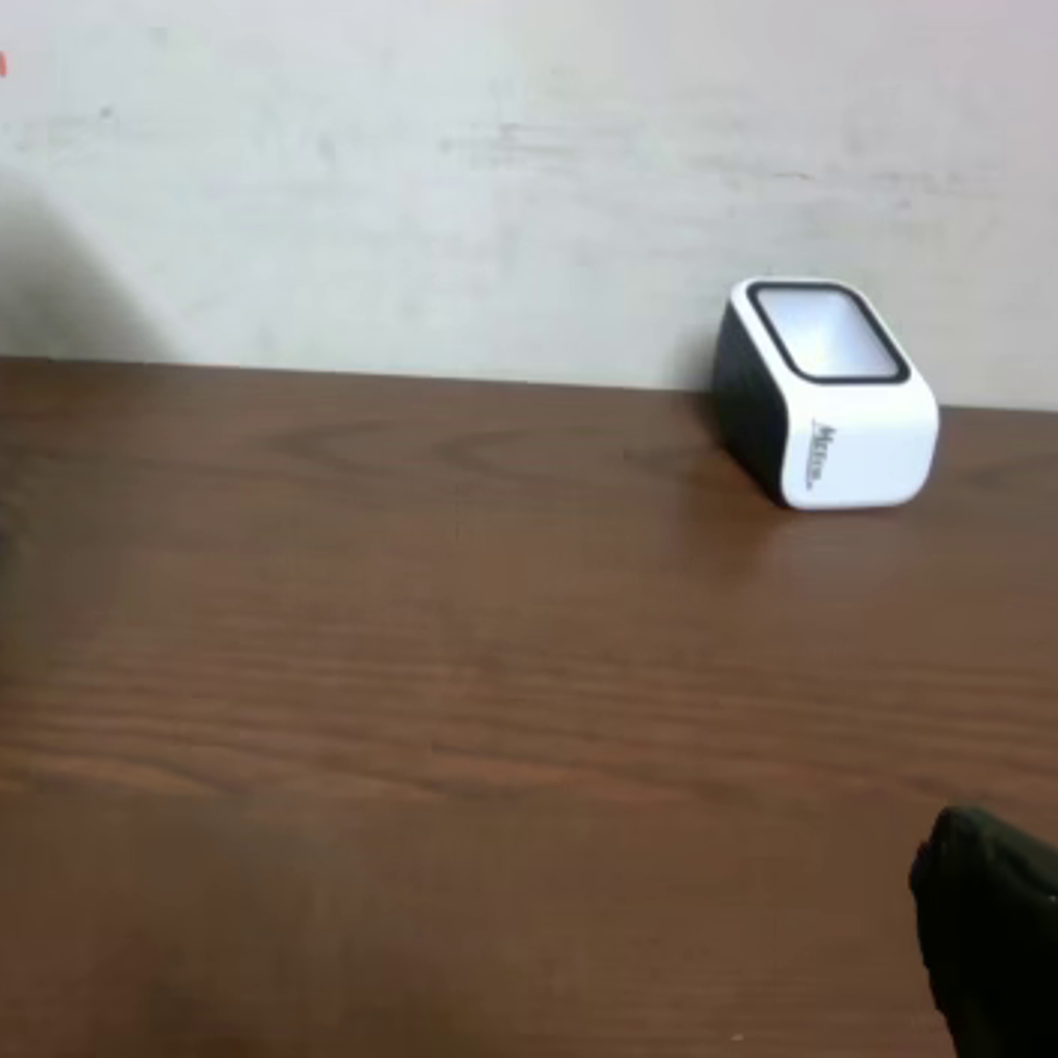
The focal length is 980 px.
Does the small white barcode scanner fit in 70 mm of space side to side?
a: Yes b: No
b
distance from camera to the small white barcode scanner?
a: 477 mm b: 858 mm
a
